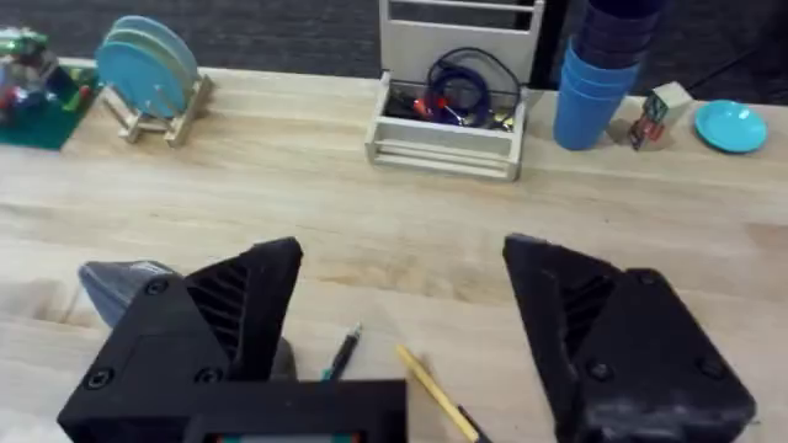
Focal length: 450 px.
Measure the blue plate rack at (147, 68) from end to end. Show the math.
Real size: about 16.0 cm
Endpoints: (121, 133), (172, 30)
Size in pixels = sqrt((172 - 121)^2 + (133 - 30)^2) = 115 px
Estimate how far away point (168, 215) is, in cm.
56.3
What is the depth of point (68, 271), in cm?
53.5
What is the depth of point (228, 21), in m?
2.15
